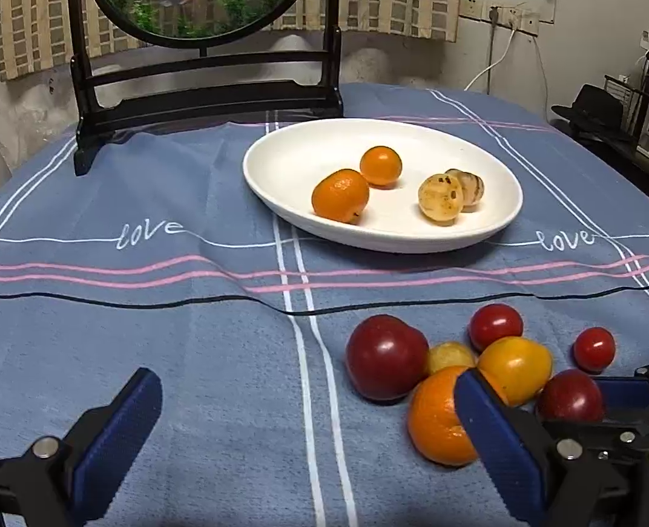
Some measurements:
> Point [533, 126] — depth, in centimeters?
52.6 cm
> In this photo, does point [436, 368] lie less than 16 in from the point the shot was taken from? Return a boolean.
true
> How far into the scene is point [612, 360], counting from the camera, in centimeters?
18.0 cm
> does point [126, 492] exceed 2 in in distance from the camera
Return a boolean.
true
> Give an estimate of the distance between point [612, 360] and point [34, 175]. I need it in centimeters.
59.9 cm
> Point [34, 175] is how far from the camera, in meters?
0.353 m
